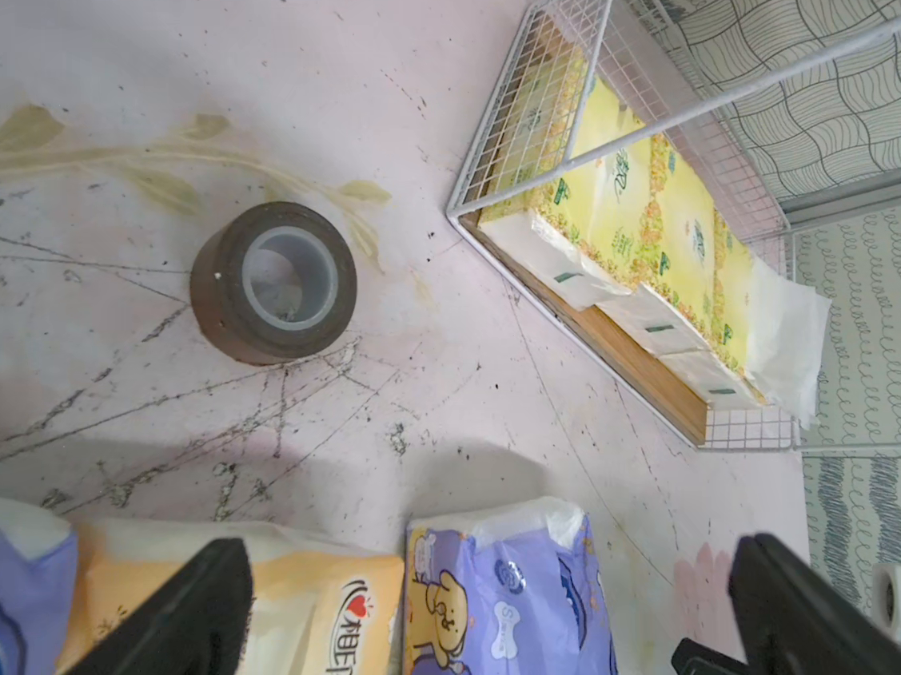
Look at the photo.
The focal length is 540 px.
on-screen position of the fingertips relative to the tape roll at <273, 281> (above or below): below
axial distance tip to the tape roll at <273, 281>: 12 cm
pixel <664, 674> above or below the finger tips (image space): below
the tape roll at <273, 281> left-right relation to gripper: left
